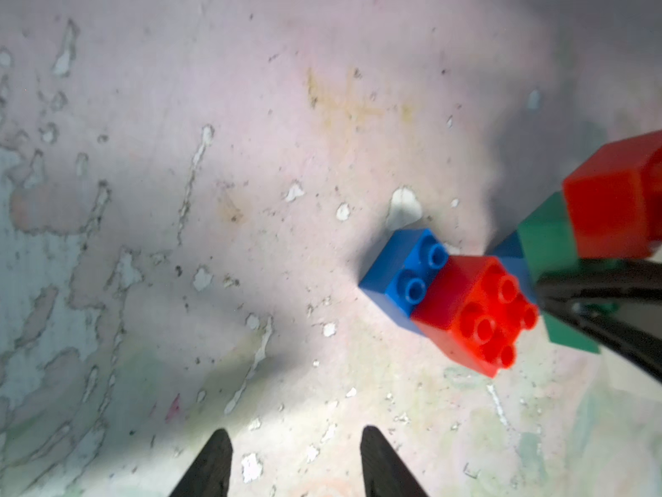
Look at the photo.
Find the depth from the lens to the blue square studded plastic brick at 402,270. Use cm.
Estimated at 11.0 centimetres.

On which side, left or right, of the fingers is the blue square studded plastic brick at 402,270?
Right.

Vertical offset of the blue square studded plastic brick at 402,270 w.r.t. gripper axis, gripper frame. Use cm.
Around 3.8 centimetres up, I think.

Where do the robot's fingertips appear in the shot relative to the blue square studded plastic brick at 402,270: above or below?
The robot's fingertips appear below the blue square studded plastic brick at 402,270 in the shot.

